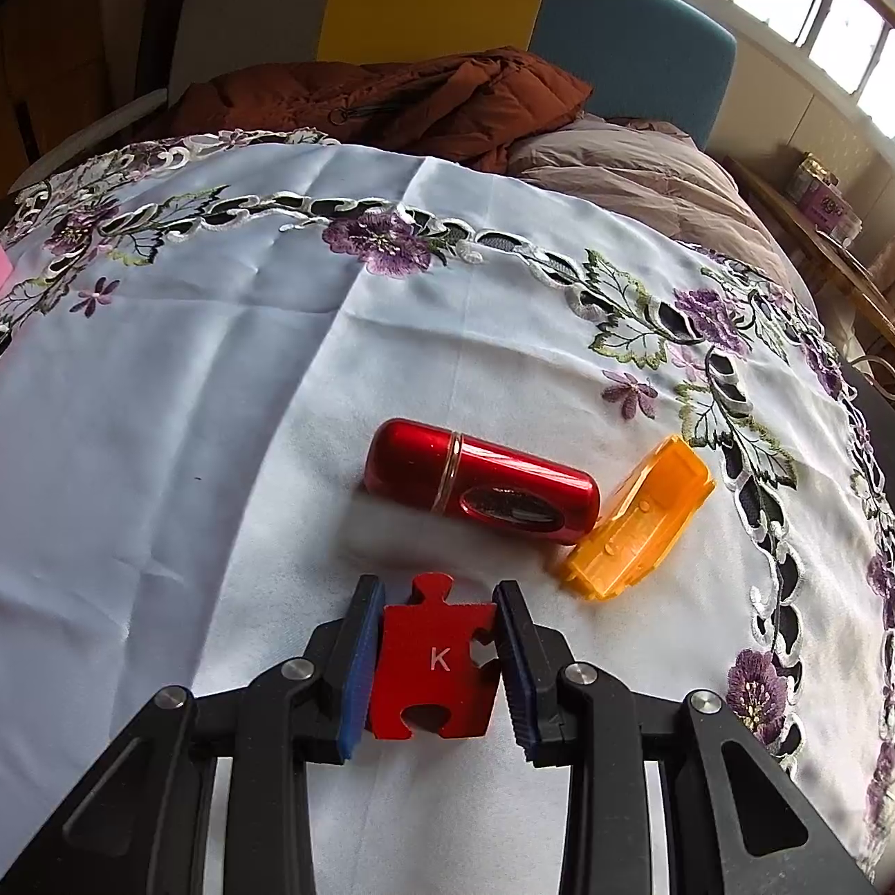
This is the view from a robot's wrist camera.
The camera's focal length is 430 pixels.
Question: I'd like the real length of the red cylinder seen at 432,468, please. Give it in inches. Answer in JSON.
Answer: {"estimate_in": 2.8}

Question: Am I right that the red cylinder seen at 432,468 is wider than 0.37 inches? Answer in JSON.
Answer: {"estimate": true}

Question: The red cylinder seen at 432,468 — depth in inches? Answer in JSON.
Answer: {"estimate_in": 4.6}

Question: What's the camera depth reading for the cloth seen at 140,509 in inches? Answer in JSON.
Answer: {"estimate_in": 4.5}

